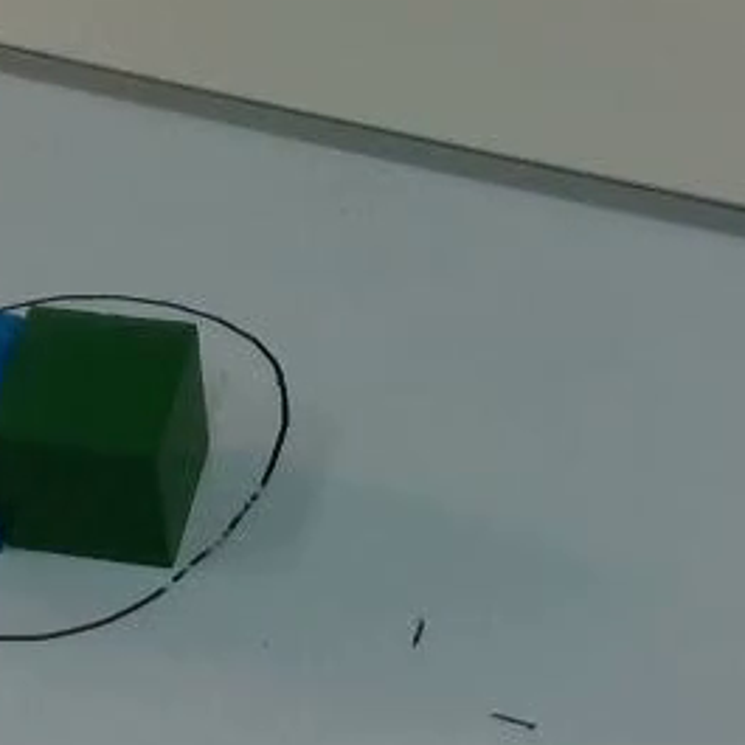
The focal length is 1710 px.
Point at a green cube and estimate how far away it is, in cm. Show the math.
Pixel: (96, 442)
Endpoints: (79, 555), (109, 315)
Apparent size = √((109 − 79)² + (555 − 315)²) = 242 px
Actual size ≈ 6.6 cm
Distance from the camera = focal length × actual size ÷ apparent size = 1710 × 6.6 ÷ 242 = 46.6 cm
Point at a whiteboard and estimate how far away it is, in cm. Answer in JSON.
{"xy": [659, 479], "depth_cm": 49.4}
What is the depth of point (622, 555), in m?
0.47
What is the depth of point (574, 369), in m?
0.52
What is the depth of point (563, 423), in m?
0.51
